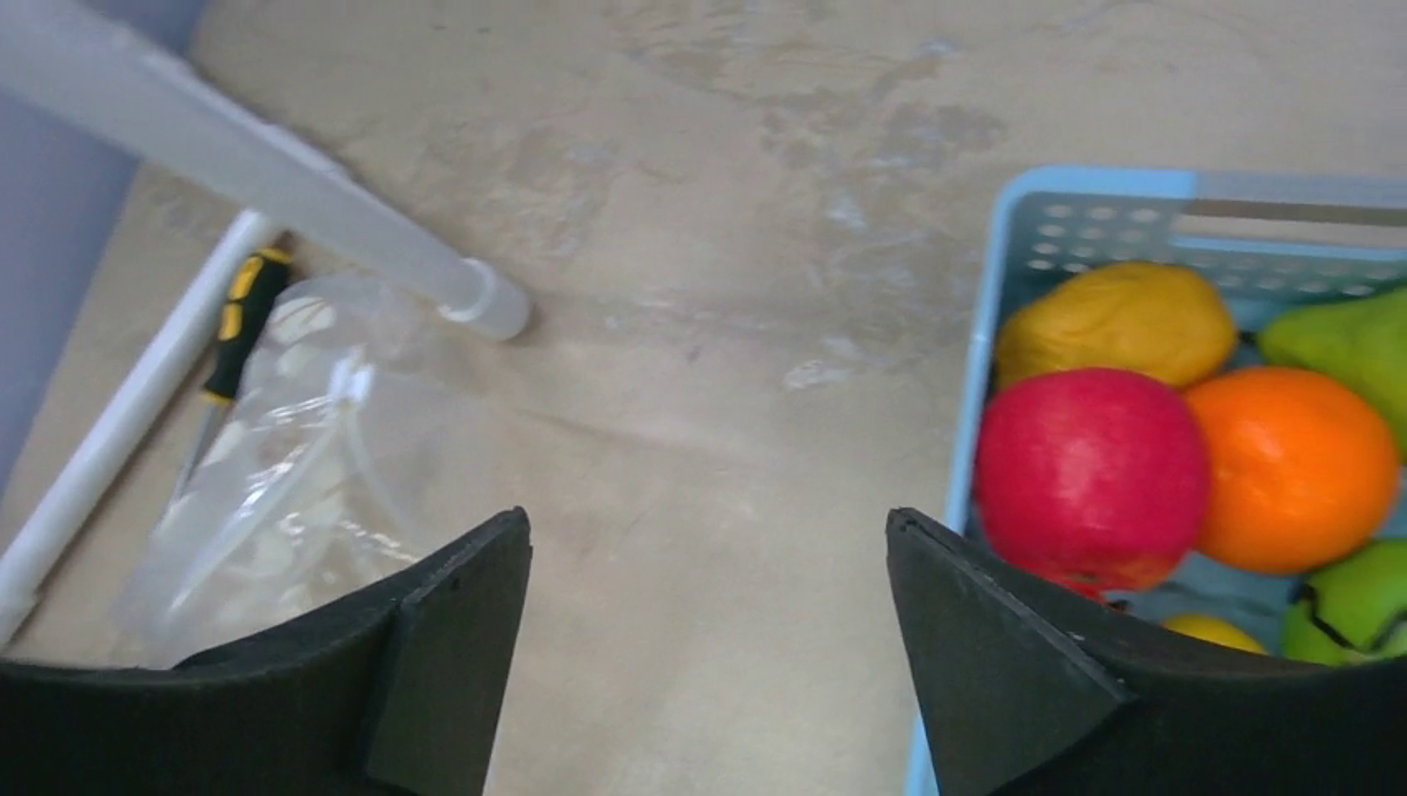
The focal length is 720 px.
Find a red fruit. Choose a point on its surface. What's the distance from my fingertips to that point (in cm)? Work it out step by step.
Where the fingertips would meet: at (707, 535), depth ~ 14.8 cm
Red fruit: at (1092, 488), depth ~ 22.4 cm
Ahead = object depth - fingertip depth = 22.4 - 14.8 = 7.6 cm
Right of the fingertips ~ 11.9 cm
Down from the fingertips ~ -0.1 cm
Straight-line distance = sqrt(ahead**2 + right**2 + down**2) = sqrt(7.6**2 + 11.9**2 + (-0.1)**2) = 14.1 cm
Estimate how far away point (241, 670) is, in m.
0.067
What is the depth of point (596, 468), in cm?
38.6
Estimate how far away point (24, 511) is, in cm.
49.7
